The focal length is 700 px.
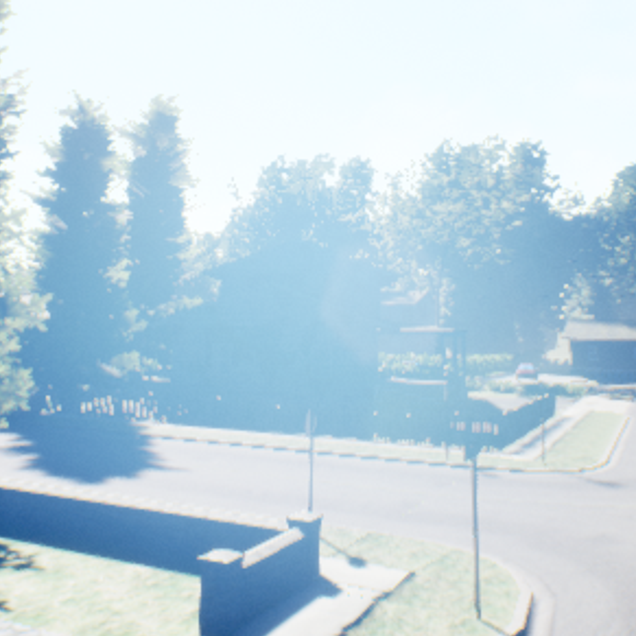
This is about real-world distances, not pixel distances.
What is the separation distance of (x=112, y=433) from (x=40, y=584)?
1776 cm

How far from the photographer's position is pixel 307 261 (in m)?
46.4

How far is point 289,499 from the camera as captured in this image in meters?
18.6

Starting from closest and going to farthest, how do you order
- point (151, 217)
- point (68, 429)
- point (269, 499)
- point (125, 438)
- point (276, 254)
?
point (269, 499)
point (125, 438)
point (68, 429)
point (276, 254)
point (151, 217)

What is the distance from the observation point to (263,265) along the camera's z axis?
153 ft

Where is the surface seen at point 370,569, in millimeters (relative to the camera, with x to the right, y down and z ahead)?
(873, 4046, 12995)

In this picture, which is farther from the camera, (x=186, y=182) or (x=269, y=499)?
(x=186, y=182)

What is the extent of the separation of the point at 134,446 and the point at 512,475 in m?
12.9

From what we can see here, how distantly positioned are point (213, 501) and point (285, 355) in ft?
59.9

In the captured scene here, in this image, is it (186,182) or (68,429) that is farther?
(186,182)

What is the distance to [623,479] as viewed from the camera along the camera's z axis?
865 inches

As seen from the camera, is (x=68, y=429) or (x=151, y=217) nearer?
(x=68, y=429)

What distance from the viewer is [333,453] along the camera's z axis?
25537 mm

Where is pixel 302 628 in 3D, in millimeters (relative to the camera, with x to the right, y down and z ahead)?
(-214, 3976, 10463)

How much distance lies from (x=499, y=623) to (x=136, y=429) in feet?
71.2

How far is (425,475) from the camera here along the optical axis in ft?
72.5

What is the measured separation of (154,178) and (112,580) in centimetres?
5351

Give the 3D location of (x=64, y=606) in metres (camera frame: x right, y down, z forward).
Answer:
(-3.71, 4.03, 11.34)

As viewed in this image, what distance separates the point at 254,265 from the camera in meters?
46.7

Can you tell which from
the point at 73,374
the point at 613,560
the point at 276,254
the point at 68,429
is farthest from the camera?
the point at 276,254

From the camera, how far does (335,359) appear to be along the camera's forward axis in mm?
36018

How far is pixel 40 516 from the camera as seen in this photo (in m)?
15.1

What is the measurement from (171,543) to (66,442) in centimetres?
1469
